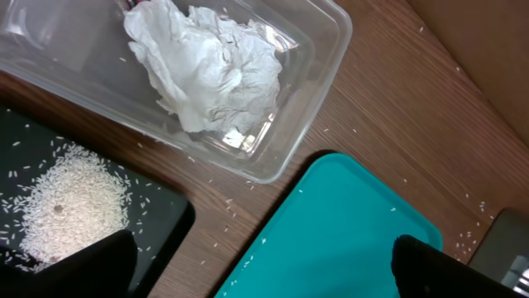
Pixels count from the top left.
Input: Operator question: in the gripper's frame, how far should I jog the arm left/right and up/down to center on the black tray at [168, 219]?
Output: 12.5 centimetres to the left; 16.0 centimetres down.
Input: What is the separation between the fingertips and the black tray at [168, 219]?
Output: 28.4 centimetres.
